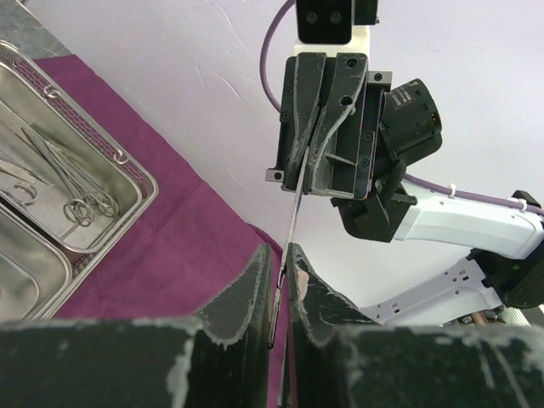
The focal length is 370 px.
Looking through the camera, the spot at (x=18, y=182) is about 413 millimeters away.
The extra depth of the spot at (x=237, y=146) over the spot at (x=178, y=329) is 720 millimeters.
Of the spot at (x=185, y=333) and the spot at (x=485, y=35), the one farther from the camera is the spot at (x=485, y=35).
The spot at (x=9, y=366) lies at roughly 32 millimeters from the camera.
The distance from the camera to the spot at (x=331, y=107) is 231 millimeters.
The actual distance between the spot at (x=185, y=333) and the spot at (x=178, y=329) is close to 1 millimeter.
